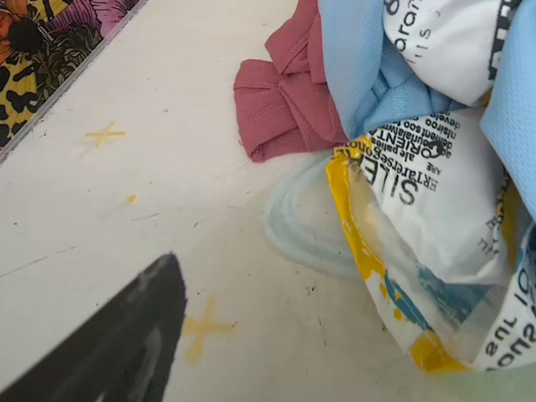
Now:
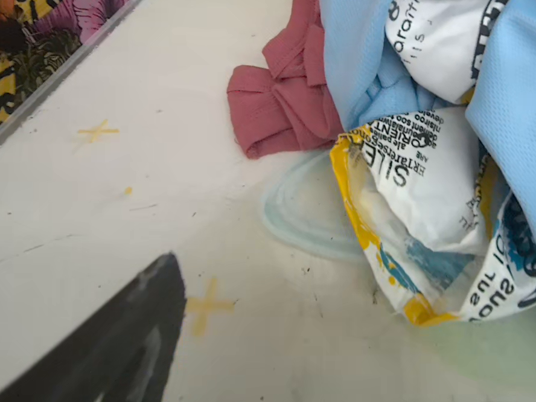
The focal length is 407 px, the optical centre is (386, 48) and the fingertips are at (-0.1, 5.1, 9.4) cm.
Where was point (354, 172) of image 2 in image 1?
[356, 187]
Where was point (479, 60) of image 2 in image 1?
[497, 58]
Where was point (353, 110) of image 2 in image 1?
[355, 115]
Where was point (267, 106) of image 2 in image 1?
[273, 103]
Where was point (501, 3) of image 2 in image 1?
out of view
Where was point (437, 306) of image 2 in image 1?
[450, 347]
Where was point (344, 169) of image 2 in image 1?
[344, 184]
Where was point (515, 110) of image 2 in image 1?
out of view
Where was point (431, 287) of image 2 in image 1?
[445, 321]
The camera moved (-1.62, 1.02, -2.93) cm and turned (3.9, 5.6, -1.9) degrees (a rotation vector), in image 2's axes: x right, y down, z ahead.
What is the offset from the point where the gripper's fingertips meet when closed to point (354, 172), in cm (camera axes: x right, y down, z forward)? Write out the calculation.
Same point in image 1: (356, 187)
Lens distortion: small
Corrected for the turn = (356, 187) rotated by (-3.9, -5.6, 1.9) degrees = (309, 219)
Parallax in y = 219 - 172 = 47 px
Pixels from centre = 219 - 48 = 171 px
Depth = (focal length × move down - pixels from centre × move ahead) / parallax = (407 × 1.02 - 171 × (-2.93)) / 47 = (415.14 - (-501.03)) / 47 = 916.17 / 47 = 19.5 cm
Right of the camera ≈ -1.5 cm
Down from the camera ≈ 5.6 cm
From the fingertips = (right, down, depth) - fingertips = (-1.5, 5.6, 19.5) - (-0.1, 5.1, 9.4) = (-1.4, 0.5, 10.1) cm
Between the fingers? no
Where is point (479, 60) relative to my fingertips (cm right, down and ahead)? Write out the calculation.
Same point in image 1: (497, 58)
Lens distortion: small
Corrected for the turn = (497, 58) rotated by (-3.9, -5.6, 1.9) degrees = (455, 88)
Parallax in y = 88 - 60 = 28 px
Pixels from centre = 88 - 48 = 40 px
Depth = (focal length × move down - pixels from centre × move ahead) / parallax = (407 × 1.02 - 40 × (-2.93)) / 28 = (415.14 - (-117.2)) / 28 = 532.34 / 28 = 19.0 cm
Right of the camera = (x - centre x) × depth / focal length = (479 - 386) × 19.0 / 407 = 4.3 cm
Down from the camera = (y - centre y) × depth / focal length = (60 - 48) × 19.0 / 407 = 0.6 cm
From the fingertips = (right, down, depth) - fingertips = (4.3, 0.6, 19.0) - (-0.1, 5.1, 9.4) = (4.4, -4.5, 9.6) cm
Between the fingers? no
